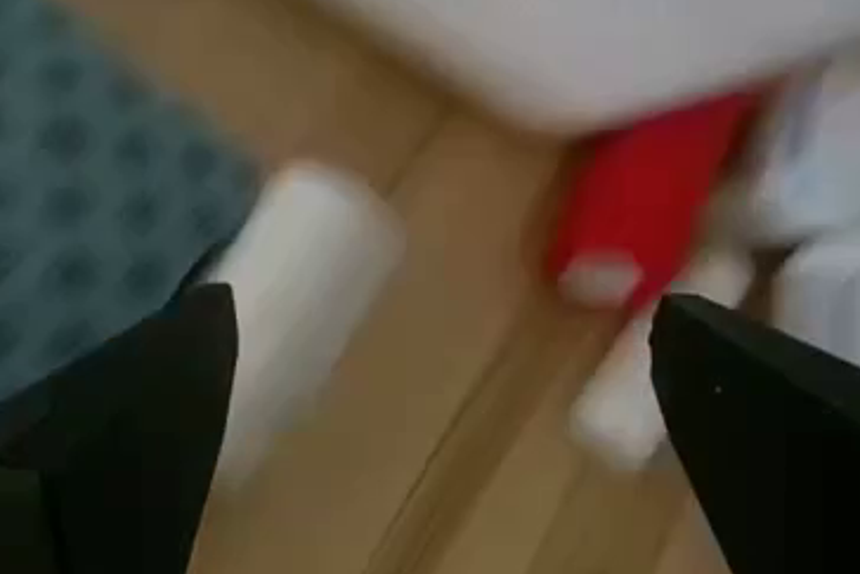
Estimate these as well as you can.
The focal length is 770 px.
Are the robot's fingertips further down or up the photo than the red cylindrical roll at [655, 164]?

down

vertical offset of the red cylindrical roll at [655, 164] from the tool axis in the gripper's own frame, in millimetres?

down 21mm

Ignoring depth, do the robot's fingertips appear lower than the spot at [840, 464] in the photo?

no

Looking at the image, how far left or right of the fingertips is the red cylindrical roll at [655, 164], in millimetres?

right 78mm

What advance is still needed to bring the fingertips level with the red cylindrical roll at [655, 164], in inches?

5.2in

